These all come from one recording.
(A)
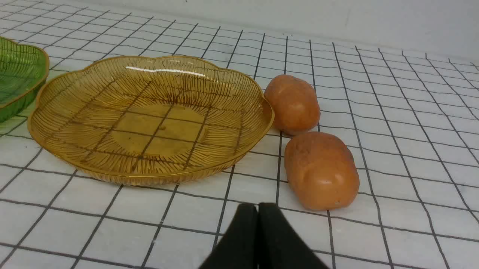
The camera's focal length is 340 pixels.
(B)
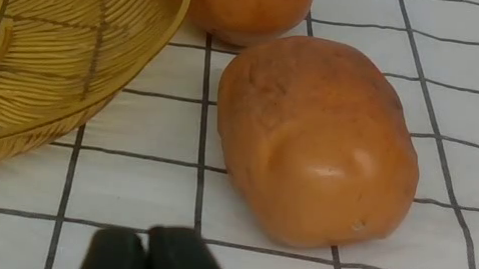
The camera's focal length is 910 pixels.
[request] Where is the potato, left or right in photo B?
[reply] right
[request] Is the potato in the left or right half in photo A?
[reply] right
